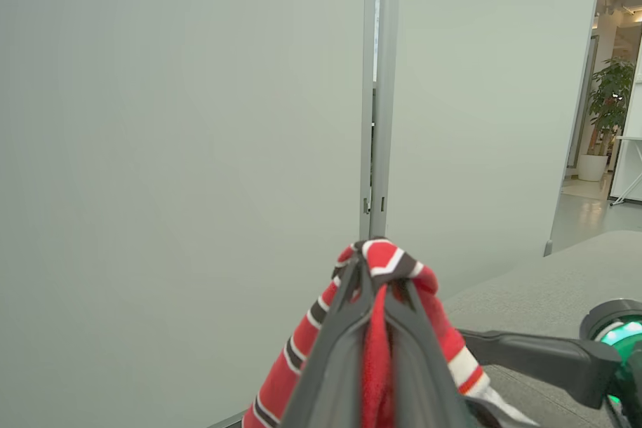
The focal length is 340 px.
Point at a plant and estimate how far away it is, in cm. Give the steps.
Position in the image: (609, 97)
Edges: (599, 155), (616, 57)
Size in pixels = √((616 − 599)² + (155 − 57)²) = 99 px
True size ≈ 108.6 cm
Depth = focal length × true size / size in pixels = 340 × 108.6 / 99 = 373.0 cm
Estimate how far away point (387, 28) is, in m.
0.71
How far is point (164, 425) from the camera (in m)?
0.61
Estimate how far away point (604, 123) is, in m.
3.94
